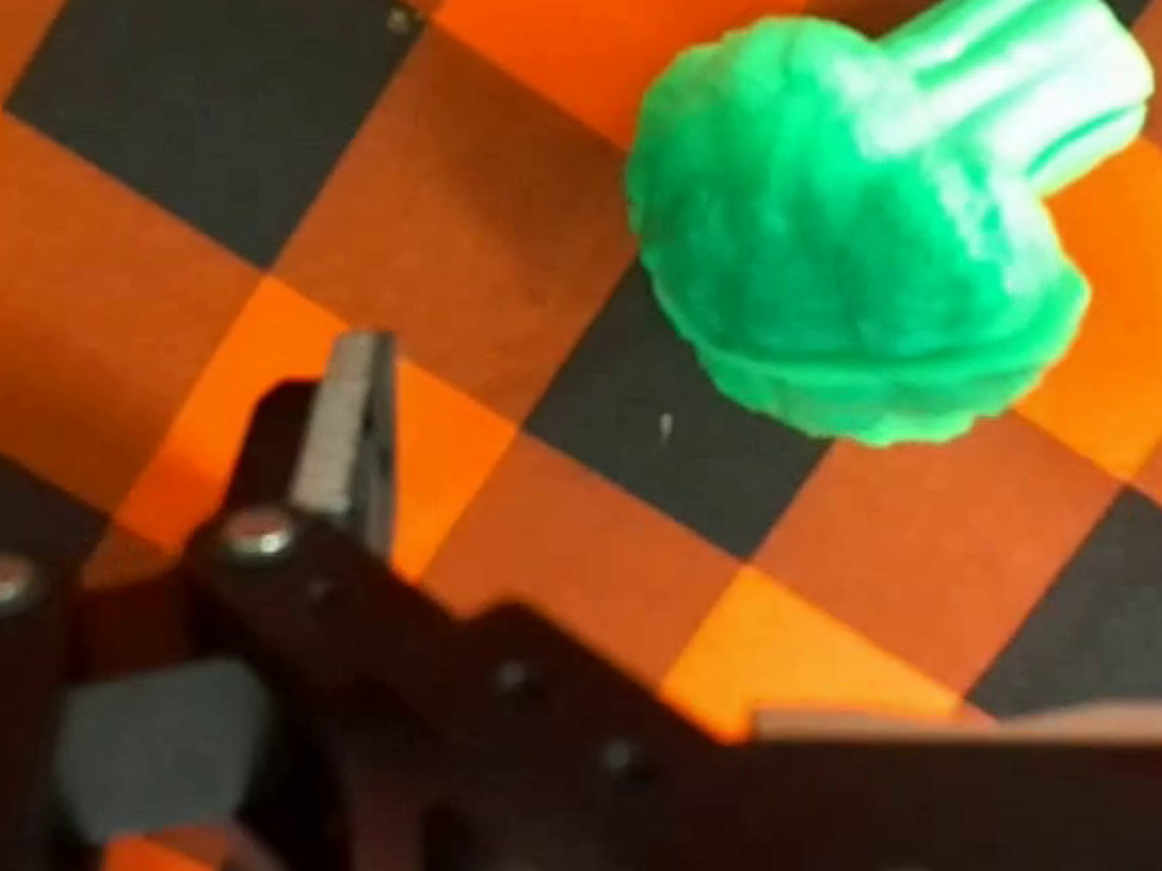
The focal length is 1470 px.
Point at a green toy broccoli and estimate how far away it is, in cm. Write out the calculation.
Position in the image: (848, 165)
Edges: (869, 38), (948, 436)
Apparent span = √((948 − 869)² + (436 − 38)²) = 406 px
True span ≈ 4.9 cm
Depth = focal length × true span / apparent span = 1470 × 4.9 / 406 = 17.7 cm
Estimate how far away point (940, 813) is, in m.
0.088
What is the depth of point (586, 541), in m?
0.209
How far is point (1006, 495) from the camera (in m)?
0.212
